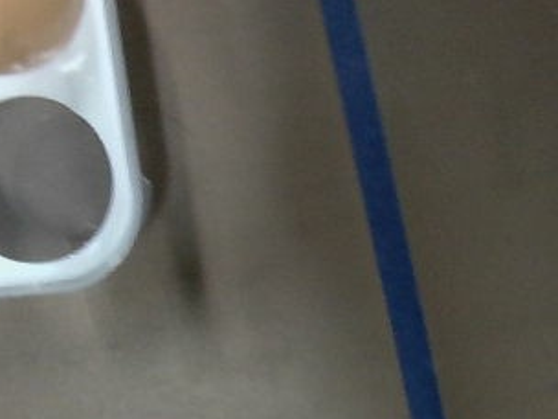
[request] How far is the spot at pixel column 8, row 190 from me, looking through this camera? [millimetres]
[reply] 234 mm
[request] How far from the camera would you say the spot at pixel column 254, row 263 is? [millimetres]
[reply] 246 mm
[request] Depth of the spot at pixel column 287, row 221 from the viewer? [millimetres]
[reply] 245 mm
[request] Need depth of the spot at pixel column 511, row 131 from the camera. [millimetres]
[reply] 245 mm
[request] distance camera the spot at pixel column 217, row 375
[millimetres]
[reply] 247 mm
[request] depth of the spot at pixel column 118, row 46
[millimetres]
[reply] 218 mm
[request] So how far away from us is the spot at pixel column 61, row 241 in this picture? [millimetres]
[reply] 235 mm
